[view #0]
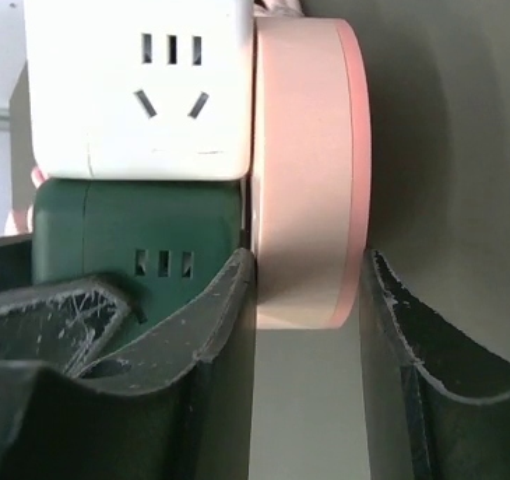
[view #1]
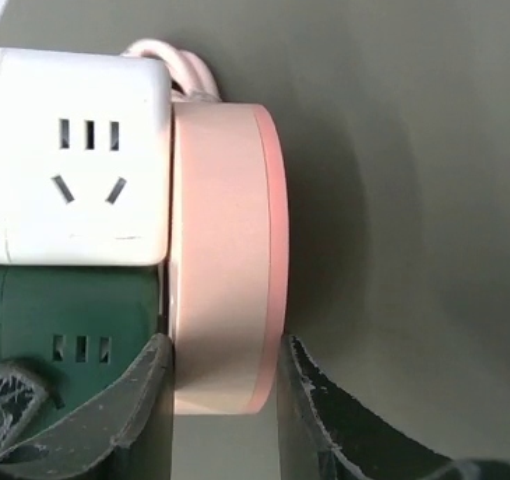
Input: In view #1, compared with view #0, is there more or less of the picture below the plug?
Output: less
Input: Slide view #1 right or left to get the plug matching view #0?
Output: right
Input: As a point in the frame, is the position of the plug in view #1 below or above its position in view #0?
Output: below
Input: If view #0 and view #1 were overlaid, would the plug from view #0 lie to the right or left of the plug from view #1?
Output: right
